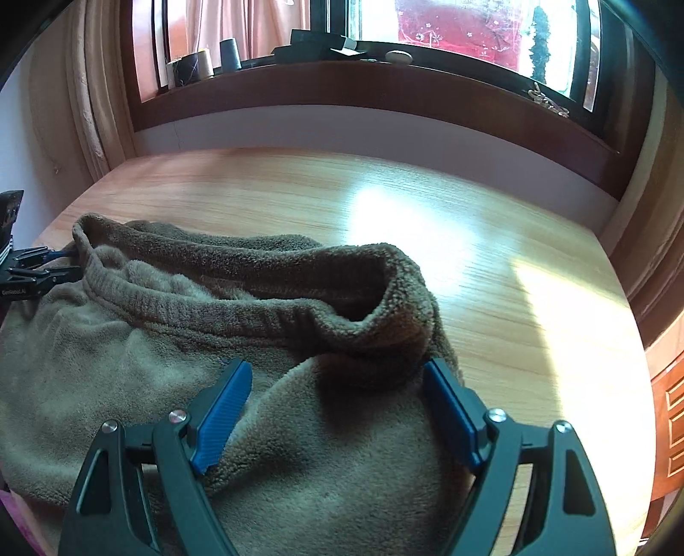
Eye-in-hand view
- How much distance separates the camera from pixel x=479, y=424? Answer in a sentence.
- The camera sees pixel x=479, y=424 at a depth of 6.7 centimeters.
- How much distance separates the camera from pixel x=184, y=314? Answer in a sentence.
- The camera sees pixel x=184, y=314 at a depth of 14.6 centimeters.
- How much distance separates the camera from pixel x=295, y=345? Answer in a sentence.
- The camera sees pixel x=295, y=345 at a depth of 14.1 centimeters.
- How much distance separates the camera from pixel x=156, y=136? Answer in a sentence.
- The camera sees pixel x=156, y=136 at a depth of 65.2 centimeters.
